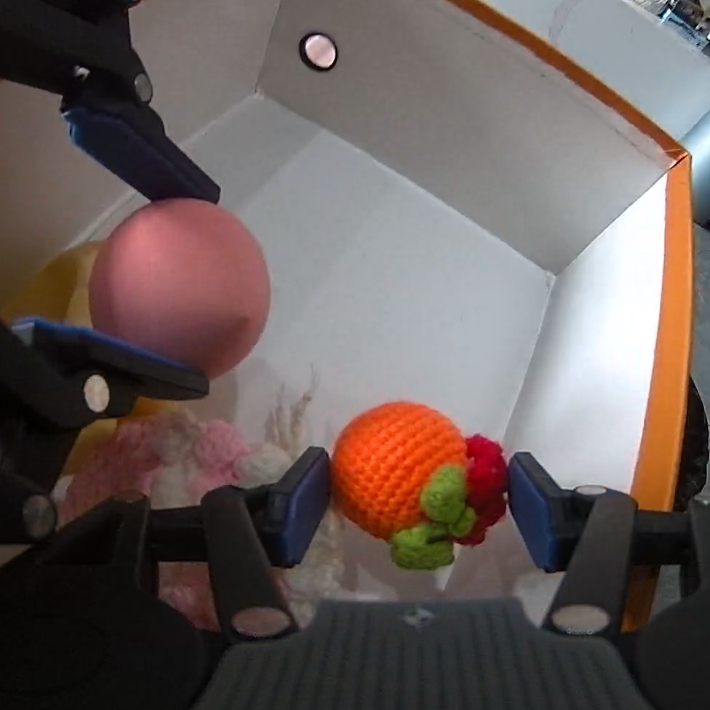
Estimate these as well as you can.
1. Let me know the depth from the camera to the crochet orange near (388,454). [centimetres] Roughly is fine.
13 centimetres
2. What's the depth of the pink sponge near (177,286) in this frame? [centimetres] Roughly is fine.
14 centimetres
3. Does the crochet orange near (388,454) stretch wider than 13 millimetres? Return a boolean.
True
